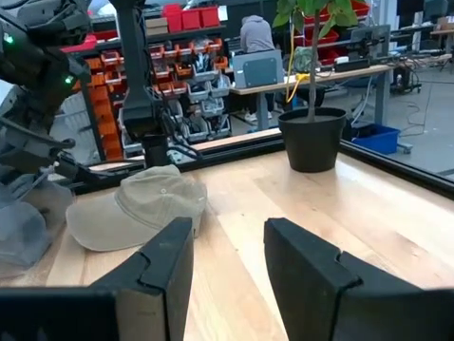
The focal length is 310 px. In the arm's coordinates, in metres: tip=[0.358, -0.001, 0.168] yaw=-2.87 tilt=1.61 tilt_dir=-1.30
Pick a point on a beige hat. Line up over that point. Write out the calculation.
Beige hat: pixel (116, 220)
Where the gripper would land: below the picture
Error right in the picture ~ -0.149 m
Error up in the picture ~ 0.283 m
Picture right, in the arm's axes = (cos(yaw), sin(yaw)) = (cos(-2.87), sin(-2.87)) = (-0.963, -0.268)
Picture up, in the arm's axes = (-sin(yaw), cos(yaw)) = (0.268, -0.963)
Move = error right * picture right + error up * picture up = -0.149 * (-0.963, -0.268) + 0.283 * (0.268, -0.963) = (0.219, -0.233) m
Goal = tip + move = (0.358, -0.001) + (0.219, -0.233) = (0.577, -0.234) m
Length of the move = sqrt(0.219**2 + (-0.233)**2) = 0.320 m
Lined up to begin with (within 0.02 m)? 0.320 >= 0.02, so no
